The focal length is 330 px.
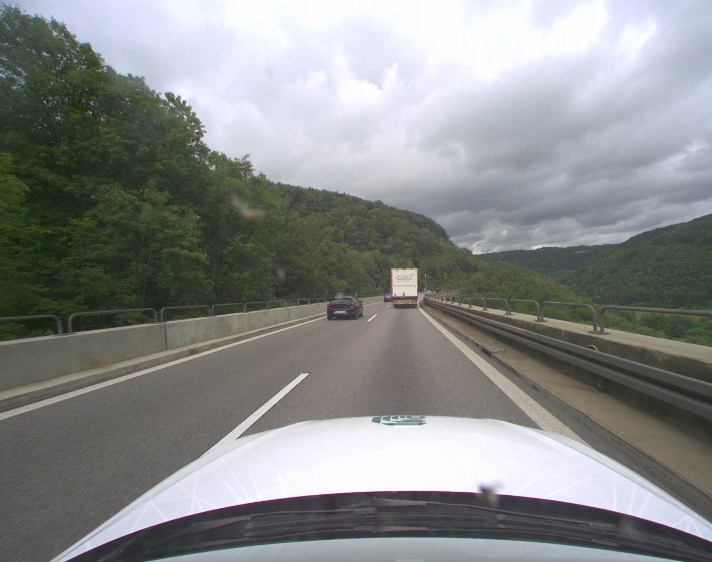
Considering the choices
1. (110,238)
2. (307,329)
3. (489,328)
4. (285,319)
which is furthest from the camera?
(110,238)

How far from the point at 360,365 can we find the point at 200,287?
20692 mm

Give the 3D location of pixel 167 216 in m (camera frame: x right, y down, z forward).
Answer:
(-10.19, -3.47, 19.58)

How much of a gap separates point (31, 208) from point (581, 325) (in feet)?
92.2

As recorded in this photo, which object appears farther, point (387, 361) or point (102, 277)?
point (102, 277)

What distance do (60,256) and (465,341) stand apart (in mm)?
25938

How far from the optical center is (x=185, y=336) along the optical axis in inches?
396

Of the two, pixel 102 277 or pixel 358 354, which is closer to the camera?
pixel 358 354

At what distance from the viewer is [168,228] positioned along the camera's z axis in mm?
20535

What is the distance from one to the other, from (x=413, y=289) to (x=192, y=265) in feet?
60.3

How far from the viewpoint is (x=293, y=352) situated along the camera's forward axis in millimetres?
8872

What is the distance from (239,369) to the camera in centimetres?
693

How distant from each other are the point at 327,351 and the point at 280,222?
910 inches

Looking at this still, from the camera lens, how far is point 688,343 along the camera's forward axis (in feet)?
10.1

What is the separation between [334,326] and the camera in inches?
621

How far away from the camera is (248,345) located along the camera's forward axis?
10313 millimetres

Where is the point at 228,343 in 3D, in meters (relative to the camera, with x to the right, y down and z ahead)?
(-3.98, 1.96, 10.97)

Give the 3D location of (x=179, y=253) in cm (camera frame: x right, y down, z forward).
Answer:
(-962, -149, 1967)

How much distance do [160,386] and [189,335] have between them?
4507 mm

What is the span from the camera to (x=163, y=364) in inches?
311

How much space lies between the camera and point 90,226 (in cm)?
2063

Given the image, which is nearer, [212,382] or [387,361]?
[212,382]

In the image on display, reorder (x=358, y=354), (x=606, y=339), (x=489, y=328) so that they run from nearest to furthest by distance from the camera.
(x=606, y=339) < (x=358, y=354) < (x=489, y=328)
